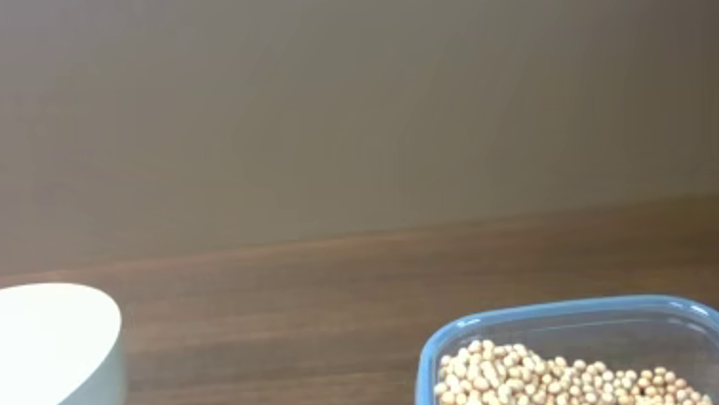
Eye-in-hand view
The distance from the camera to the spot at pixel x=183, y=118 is 0.609 m.
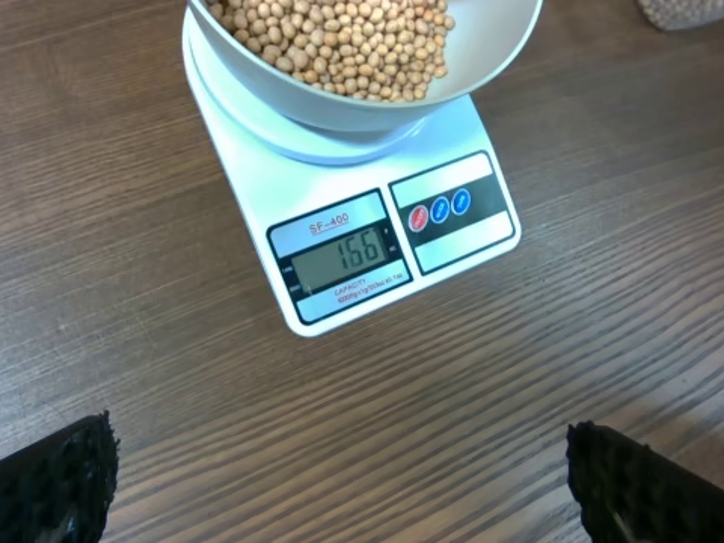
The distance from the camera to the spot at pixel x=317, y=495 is 0.259 m.
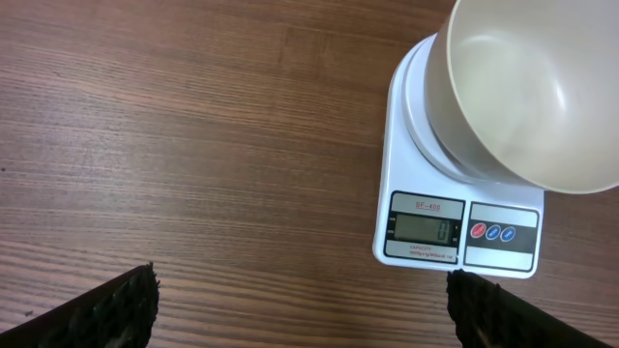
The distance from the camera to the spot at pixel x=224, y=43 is 0.279 m.
